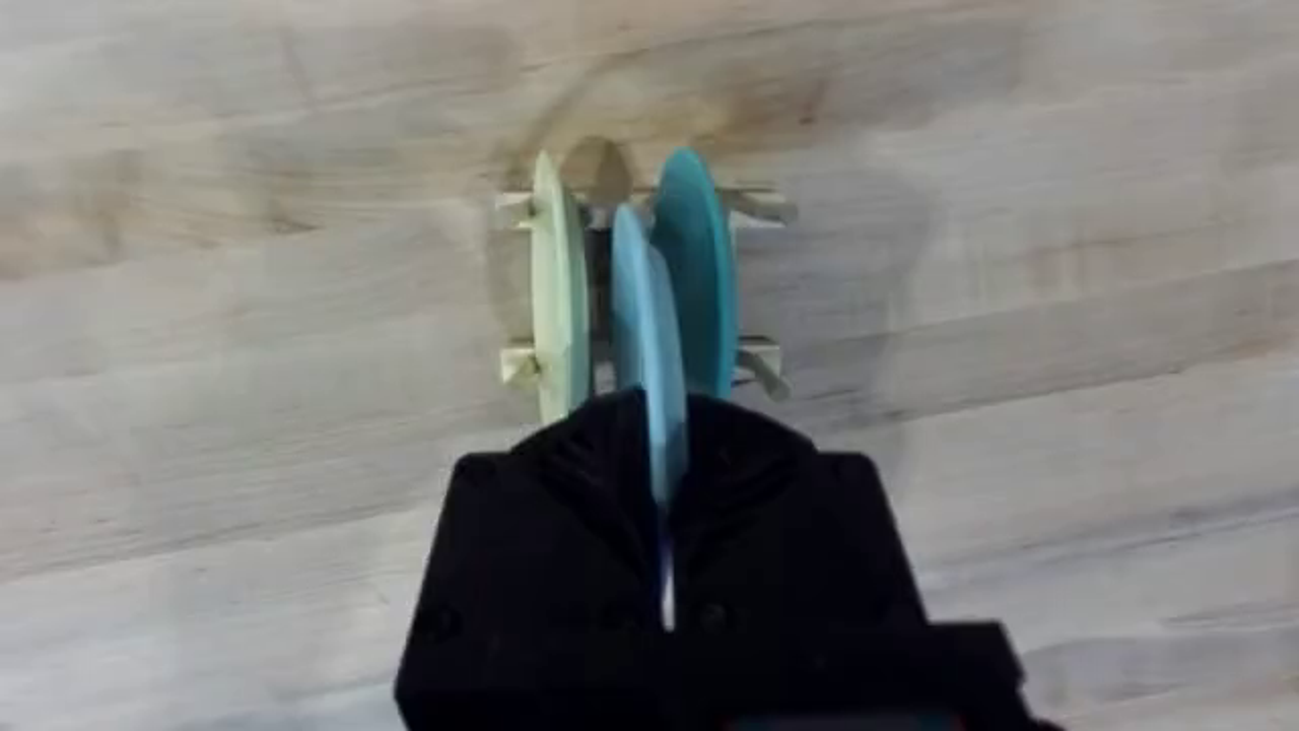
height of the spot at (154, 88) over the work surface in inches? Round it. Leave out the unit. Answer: 0
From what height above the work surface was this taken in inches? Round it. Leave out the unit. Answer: 13
